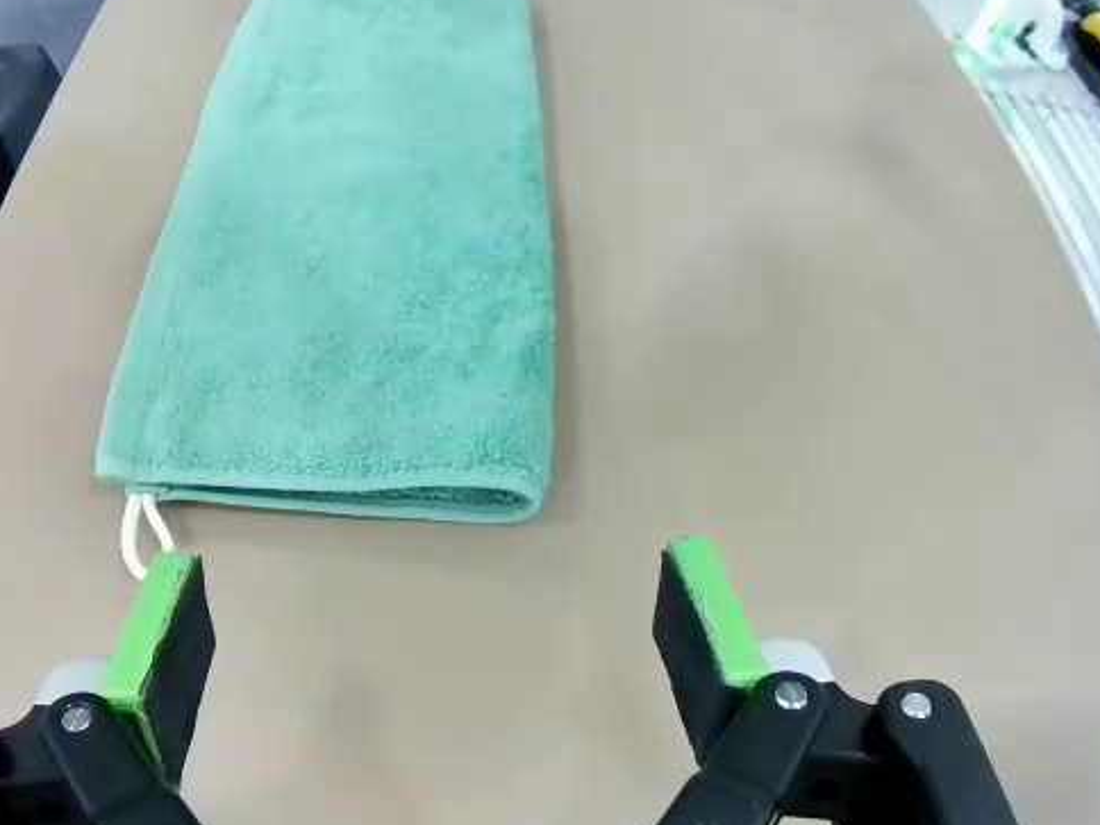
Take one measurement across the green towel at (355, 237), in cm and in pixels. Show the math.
Physical size ≈ 18.1 cm
Edges: (165, 226), (551, 249)
Size in the image = √((551 - 165)² + (249 - 226)²) = 387 px
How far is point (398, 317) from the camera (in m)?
0.345
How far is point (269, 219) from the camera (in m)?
0.379
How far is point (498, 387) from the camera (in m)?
0.317
